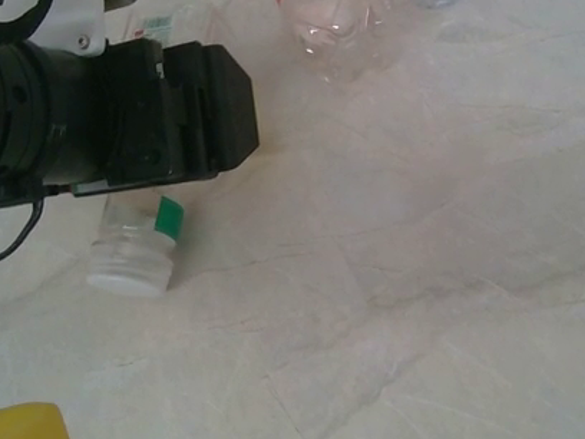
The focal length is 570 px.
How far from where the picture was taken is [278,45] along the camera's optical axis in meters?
0.362

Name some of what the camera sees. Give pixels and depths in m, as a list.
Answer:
- white-capped bottle [134, 256]: 0.277 m

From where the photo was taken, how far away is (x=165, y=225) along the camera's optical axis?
0.945ft

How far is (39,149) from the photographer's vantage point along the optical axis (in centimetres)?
21.0

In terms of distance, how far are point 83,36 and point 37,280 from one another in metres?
0.171

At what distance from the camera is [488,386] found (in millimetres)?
236

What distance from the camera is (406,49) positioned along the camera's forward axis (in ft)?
1.073

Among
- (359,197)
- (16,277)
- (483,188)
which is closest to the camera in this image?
(483,188)

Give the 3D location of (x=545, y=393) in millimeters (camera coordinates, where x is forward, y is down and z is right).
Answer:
(227, 73, 106)

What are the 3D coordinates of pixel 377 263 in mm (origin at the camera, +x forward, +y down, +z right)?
(277, 22, 42)

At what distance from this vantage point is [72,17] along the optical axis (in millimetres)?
238

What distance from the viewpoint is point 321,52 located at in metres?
0.297

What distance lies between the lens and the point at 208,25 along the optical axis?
15.14 inches

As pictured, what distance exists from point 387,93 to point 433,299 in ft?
0.406

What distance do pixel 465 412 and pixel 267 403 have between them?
0.298 ft

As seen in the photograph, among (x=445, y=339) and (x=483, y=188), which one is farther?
(x=483, y=188)

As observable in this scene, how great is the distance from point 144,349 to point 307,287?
9.3 cm

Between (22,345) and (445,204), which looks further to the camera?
(22,345)
